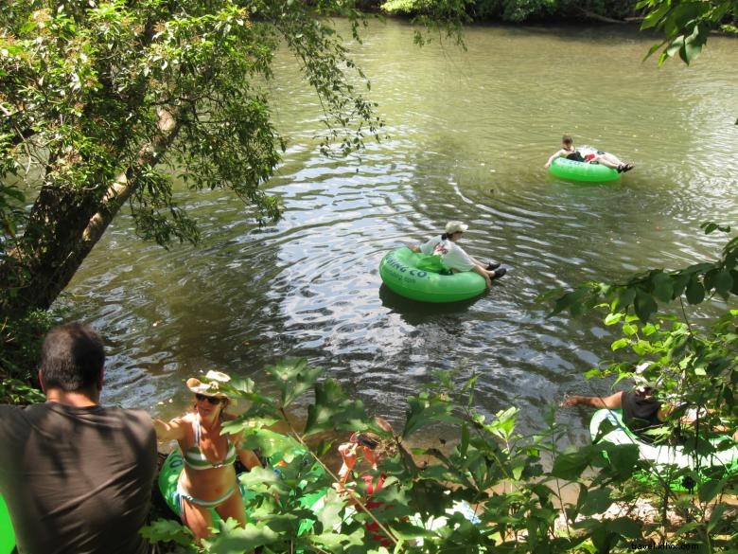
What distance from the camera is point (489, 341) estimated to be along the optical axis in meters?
7.52

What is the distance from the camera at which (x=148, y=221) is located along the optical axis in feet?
21.6

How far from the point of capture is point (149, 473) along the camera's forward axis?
2.46 metres

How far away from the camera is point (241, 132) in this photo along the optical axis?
6.36m

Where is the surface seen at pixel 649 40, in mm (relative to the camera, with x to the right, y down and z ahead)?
(11762, -9918, 27750)

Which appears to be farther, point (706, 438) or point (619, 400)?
point (619, 400)

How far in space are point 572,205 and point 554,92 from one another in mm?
8508

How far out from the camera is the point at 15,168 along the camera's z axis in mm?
4445

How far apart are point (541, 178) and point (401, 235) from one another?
385 cm

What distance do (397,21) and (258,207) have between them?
24.9 metres

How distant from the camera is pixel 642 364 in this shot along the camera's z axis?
4.00 meters

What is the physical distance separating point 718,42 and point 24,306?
29.2 metres

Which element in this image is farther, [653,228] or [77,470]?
[653,228]

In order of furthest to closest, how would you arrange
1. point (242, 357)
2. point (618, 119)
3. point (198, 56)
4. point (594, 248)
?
point (618, 119)
point (594, 248)
point (242, 357)
point (198, 56)

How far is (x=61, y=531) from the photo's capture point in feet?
7.57

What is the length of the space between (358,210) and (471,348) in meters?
4.19

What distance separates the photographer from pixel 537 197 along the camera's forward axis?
11578mm

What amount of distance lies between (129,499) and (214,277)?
6482 millimetres

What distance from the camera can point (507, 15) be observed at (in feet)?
99.5

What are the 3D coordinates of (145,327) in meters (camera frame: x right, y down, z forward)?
(-2.57, 0.58, 7.60)

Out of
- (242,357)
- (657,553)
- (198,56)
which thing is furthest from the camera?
(242,357)

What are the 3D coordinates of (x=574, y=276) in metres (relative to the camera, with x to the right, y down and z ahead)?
(2.76, -0.01, 8.87)

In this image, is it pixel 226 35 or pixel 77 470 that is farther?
pixel 226 35
